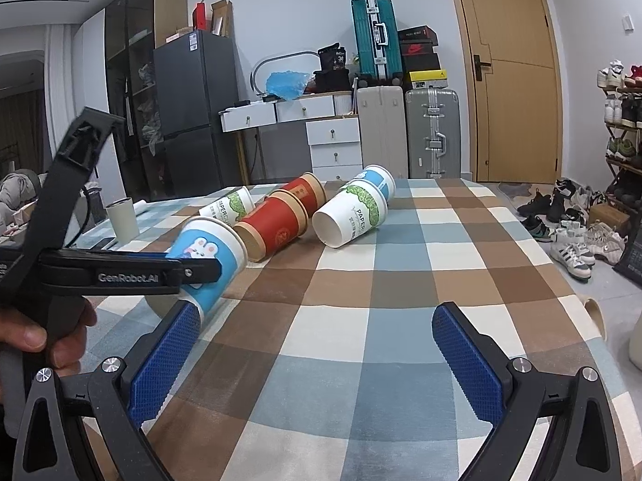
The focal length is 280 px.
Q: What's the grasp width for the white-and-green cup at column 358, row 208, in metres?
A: 0.061
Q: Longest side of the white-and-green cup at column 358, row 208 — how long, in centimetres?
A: 10.3
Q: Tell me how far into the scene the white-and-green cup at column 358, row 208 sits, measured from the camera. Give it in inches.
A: 13.8
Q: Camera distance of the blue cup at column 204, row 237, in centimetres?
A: 22.6
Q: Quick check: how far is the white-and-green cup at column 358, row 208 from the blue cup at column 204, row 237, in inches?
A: 7.7
